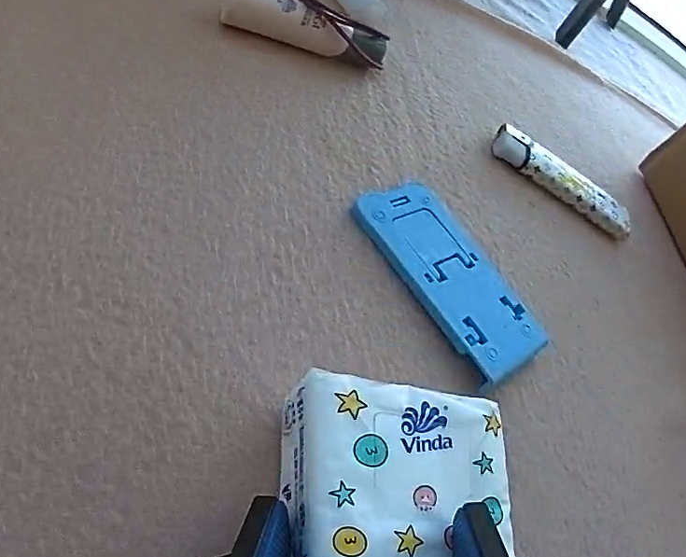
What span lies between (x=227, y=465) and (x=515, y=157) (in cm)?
19.2

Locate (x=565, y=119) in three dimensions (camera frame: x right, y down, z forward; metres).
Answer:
(0.132, -0.100, 0.322)

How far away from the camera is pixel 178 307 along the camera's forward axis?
0.149m

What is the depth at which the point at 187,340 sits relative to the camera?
0.145m

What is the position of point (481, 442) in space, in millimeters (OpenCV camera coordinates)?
(33, 39, 130)

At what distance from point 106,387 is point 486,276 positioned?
13.1 centimetres

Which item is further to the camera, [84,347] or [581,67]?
[581,67]

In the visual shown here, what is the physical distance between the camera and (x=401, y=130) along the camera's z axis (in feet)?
0.773

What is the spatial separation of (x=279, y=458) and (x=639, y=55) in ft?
1.965

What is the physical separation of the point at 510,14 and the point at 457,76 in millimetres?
155

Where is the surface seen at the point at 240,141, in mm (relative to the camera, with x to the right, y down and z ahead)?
(-35, -48, 193)

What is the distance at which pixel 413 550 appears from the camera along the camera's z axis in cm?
11.0

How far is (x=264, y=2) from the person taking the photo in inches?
8.60

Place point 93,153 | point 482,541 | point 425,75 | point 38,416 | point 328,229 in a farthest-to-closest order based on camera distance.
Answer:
1. point 425,75
2. point 328,229
3. point 93,153
4. point 38,416
5. point 482,541

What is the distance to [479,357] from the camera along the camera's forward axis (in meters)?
0.174

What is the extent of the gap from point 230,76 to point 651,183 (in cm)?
26.3

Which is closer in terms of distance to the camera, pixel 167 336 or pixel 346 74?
pixel 167 336

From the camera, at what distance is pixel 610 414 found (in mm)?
201

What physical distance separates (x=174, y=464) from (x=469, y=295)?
0.110 metres

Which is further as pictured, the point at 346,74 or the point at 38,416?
the point at 346,74

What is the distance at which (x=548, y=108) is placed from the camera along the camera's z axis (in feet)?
1.044

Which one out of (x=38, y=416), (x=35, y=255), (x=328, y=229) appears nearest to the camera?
(x=38, y=416)

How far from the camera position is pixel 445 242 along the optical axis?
0.658 feet
